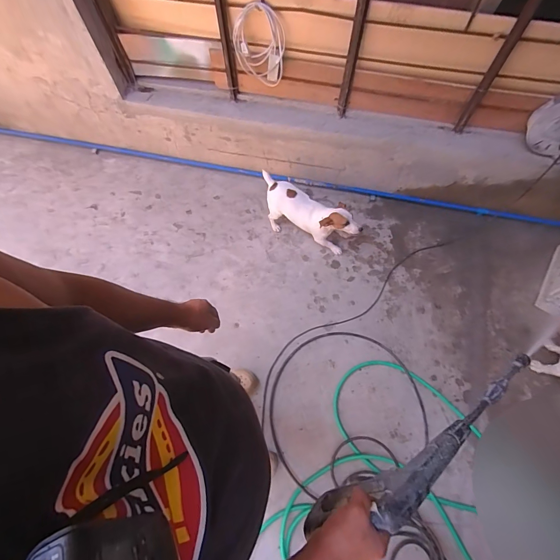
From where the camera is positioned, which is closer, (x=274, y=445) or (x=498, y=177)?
(x=274, y=445)

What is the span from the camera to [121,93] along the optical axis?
1568 millimetres

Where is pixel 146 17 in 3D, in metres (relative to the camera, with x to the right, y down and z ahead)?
(-0.542, -1.069, 1.340)

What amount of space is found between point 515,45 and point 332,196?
3.103 feet

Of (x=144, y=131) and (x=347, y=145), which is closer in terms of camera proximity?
(x=347, y=145)

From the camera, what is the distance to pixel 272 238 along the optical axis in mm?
1737

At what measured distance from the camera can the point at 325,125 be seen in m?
1.575

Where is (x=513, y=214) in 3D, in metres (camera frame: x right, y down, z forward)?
(1.108, -0.312, 1.561)

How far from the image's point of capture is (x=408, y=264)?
5.401 feet

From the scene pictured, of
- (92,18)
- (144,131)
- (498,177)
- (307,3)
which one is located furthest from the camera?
(144,131)

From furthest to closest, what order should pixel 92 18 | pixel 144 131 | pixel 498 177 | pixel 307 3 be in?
pixel 144 131 → pixel 498 177 → pixel 92 18 → pixel 307 3

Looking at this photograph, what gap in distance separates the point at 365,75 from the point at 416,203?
69.9 centimetres

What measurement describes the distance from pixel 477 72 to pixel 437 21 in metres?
0.248

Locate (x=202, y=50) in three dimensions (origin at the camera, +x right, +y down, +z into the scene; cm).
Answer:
(-33.8, -99.5, 143.1)

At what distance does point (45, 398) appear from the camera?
193 mm

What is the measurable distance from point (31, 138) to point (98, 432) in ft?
7.906

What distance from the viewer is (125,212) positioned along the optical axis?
179.6cm

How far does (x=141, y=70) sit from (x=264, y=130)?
62.9 cm

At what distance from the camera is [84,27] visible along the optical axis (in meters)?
1.287

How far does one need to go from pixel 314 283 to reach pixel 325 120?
775 millimetres

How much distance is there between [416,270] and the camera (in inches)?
64.34

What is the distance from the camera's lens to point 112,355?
25.1 cm

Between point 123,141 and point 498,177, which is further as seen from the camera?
point 123,141
